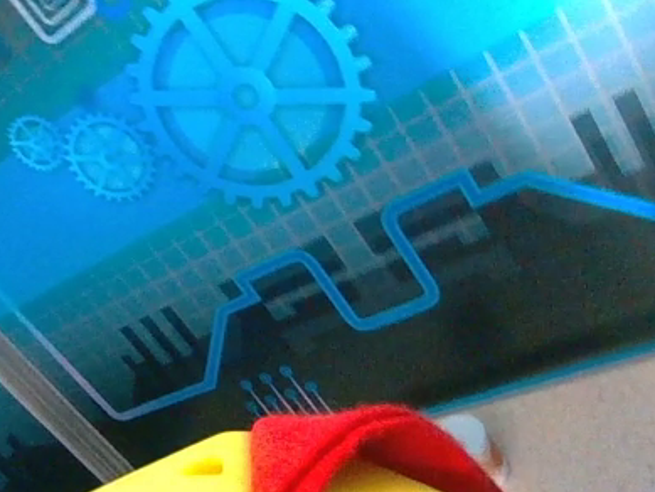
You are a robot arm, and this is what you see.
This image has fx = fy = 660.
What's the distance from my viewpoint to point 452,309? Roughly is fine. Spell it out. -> eighty-five centimetres
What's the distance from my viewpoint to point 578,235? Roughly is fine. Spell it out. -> seventy-six centimetres
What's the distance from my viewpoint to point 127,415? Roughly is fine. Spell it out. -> one hundred seven centimetres
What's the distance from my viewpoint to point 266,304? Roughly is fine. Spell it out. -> eighty-nine centimetres
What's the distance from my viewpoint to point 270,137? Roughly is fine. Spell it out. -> seventy-six centimetres
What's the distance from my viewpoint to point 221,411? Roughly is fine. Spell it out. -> one hundred two centimetres
